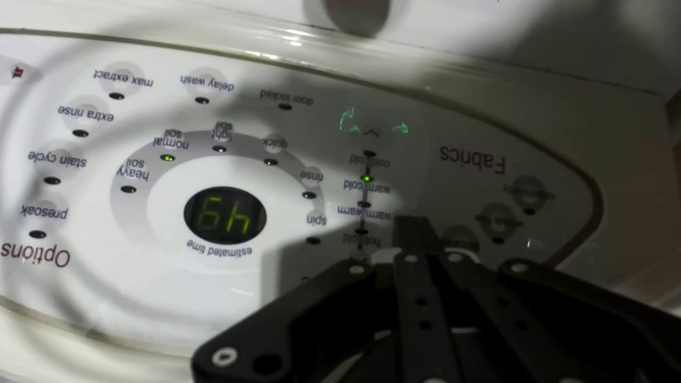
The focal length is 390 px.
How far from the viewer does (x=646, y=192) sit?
0.200m

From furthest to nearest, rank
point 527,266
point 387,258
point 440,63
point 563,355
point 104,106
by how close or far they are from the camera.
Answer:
point 440,63 > point 104,106 > point 387,258 > point 527,266 > point 563,355

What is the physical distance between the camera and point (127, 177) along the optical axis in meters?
0.164

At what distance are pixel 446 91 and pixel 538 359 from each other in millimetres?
152

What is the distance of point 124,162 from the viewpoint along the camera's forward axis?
0.165 meters

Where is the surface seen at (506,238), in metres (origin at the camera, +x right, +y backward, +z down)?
(0.076, -0.180, 0.021)

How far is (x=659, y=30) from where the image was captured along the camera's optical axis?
0.197m

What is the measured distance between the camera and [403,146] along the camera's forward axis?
0.187 metres

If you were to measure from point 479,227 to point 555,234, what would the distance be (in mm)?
39

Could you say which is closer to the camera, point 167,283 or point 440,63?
point 167,283

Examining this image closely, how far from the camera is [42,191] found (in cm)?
15.8

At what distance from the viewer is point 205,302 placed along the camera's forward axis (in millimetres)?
156

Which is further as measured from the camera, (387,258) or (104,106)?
(104,106)

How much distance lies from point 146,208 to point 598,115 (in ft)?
0.756

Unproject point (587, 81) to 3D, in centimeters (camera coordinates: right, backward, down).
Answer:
(13.7, -21.8, -6.2)

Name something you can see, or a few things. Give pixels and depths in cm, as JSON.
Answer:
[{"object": "temperature column", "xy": [364, 204], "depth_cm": 17.6}, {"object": "console", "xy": [229, 298], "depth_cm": 15.8}, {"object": "lit green display", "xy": [224, 215], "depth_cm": 16.6}]

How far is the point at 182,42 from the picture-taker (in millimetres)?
186

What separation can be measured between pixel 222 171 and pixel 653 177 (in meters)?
0.217
